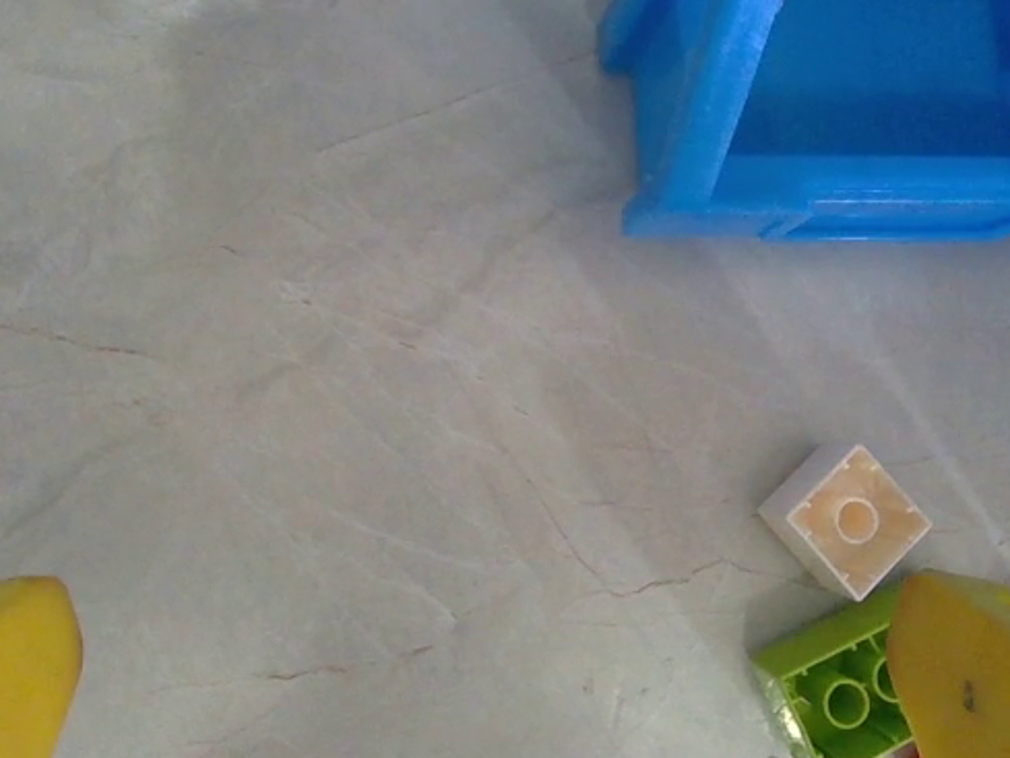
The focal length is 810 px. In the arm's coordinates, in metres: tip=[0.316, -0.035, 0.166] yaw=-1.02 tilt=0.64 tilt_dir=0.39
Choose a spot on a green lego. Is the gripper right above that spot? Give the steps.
Green lego: at (835, 695)
Spot straight below the gripper: (421, 523)
Error right in the image ≈ 0.115 m
Error up in the image ≈ -0.048 m
Image right, in the arm's axes = (cos(yaw), sin(yaw)) = (cos(-1.02), sin(-1.02)) = (0.523, -0.852)
Image up, in the arm's axes = (-sin(yaw), cos(yaw)) = (0.852, 0.523)
Move = error right × image right + error up × image up = 0.115 × (0.523, -0.852) + (-0.048) × (0.852, 0.523) = (0.019, -0.123) m
New position = tip + move = (0.316, -0.035) + (0.019, -0.123) = (0.335, -0.158) m
Length of the move = √(0.019² + (-0.123)²) = 0.124 m
Lined up (within 0.02 m)? 0.124 ≥ 0.02, so no
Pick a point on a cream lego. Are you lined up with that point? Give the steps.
Cream lego: at (845, 521)
Spot straight below the gripper: (421, 523)
Error right in the image ≈ 0.119 m
Error up in the image ≈ -0.001 m
Image right, in the arm's axes = (cos(yaw), sin(yaw)) = (cos(-1.02), sin(-1.02)) = (0.523, -0.852)
Image up, in the arm's axes = (-sin(yaw), cos(yaw)) = (0.852, 0.523)
Move = error right × image right + error up × image up = 0.119 × (0.523, -0.852) + (-0.001) × (0.852, 0.523) = (0.061, -0.102) m
New position = tip + move = (0.316, -0.035) + (0.061, -0.102) = (0.377, -0.137) m
Length of the move = √(0.061² + (-0.102)²) = 0.119 m
Lined up (within 0.02 m)? 0.119 ≥ 0.02, so no
